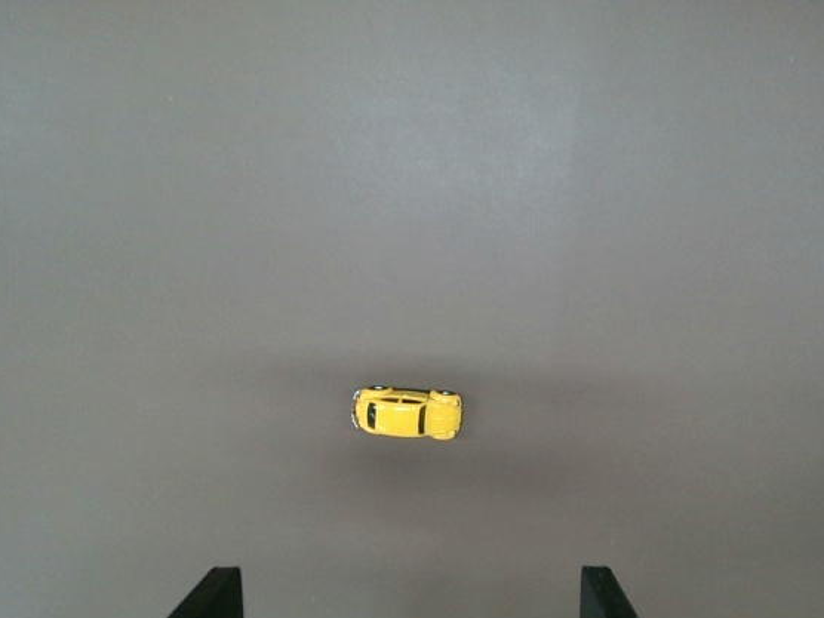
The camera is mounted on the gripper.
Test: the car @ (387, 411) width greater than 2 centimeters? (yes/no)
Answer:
Yes.
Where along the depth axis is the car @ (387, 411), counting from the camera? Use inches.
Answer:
Approximately 21.9 inches.
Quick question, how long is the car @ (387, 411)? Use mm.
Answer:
Approximately 108 millimeters.
